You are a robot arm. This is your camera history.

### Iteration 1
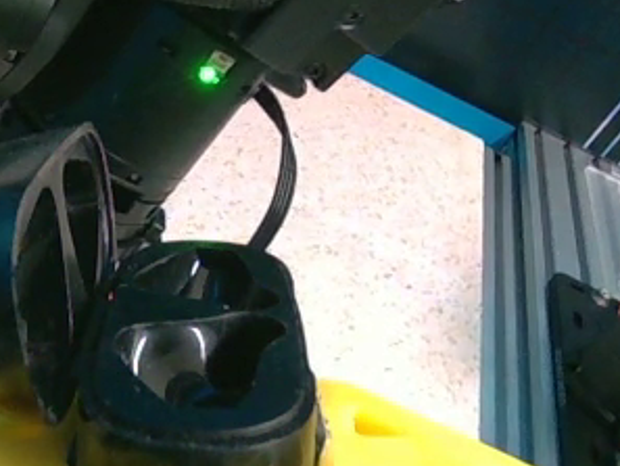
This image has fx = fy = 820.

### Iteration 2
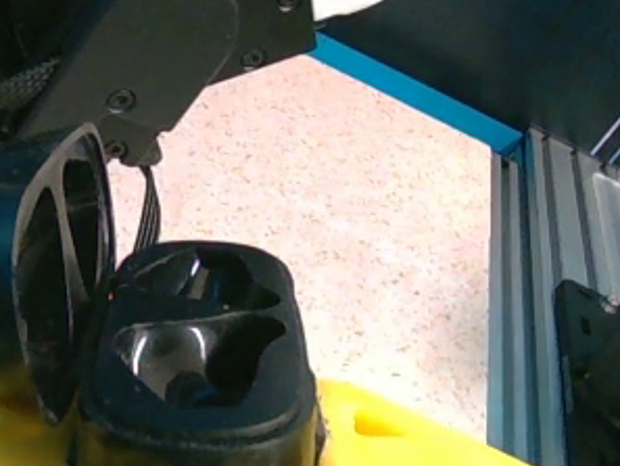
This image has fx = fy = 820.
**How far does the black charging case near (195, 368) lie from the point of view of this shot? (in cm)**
Around 7.7 cm

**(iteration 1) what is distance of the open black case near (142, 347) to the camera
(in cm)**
Around 7.4 cm

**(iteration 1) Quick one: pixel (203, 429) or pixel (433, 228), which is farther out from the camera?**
Pixel (433, 228)

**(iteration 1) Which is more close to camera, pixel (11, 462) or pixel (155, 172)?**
Pixel (11, 462)

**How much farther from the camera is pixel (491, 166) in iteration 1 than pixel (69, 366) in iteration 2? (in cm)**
66.7 cm

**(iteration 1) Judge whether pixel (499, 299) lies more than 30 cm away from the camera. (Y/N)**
Y

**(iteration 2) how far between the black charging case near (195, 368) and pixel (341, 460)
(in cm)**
Around 1.5 cm

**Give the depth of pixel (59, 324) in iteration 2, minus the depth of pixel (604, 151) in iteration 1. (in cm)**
-72.1 cm

